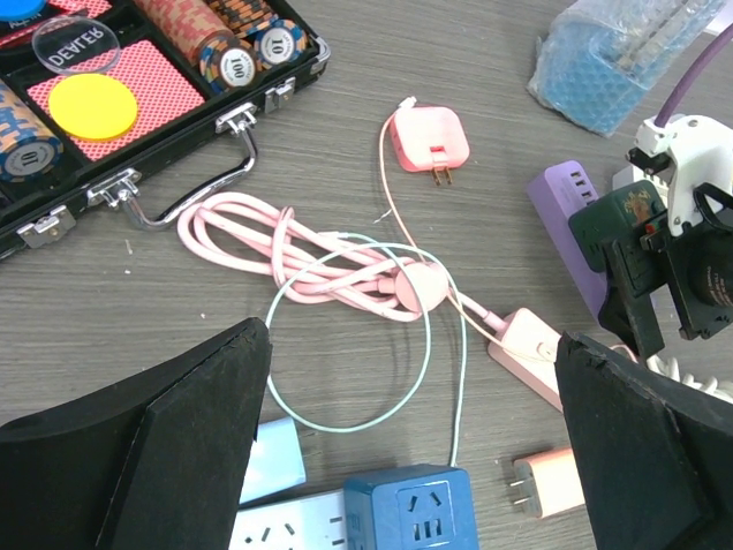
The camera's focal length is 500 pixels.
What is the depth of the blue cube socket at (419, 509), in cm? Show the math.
True size ≈ 7.4 cm
Opposite edges: (346, 509), (473, 509)
Size in the image = 473 − 346 = 127 px
Depth = focal length × true size / size in the image = 500 × 7.4 / 127 = 29.1 cm
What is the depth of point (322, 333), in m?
0.364
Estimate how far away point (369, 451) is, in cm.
35.1
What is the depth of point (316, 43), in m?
0.399
